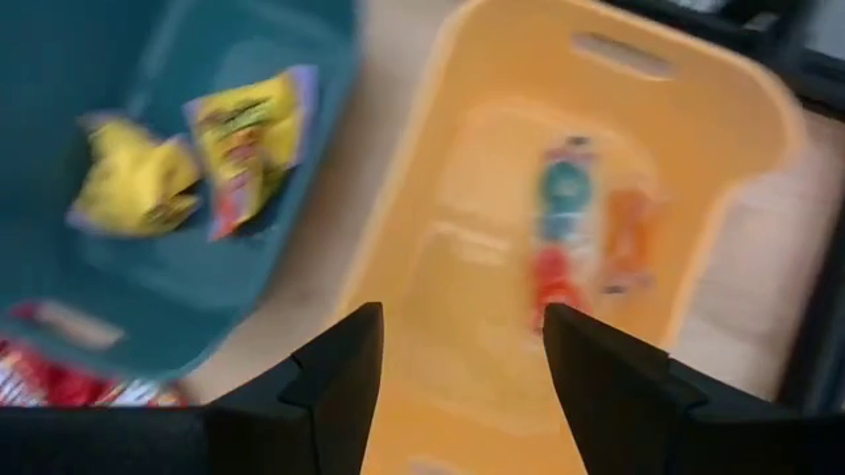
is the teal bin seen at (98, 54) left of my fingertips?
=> Yes.
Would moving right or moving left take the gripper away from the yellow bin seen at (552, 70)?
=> Left.
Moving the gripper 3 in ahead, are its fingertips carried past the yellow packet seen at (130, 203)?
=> No.
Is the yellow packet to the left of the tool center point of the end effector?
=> Yes.
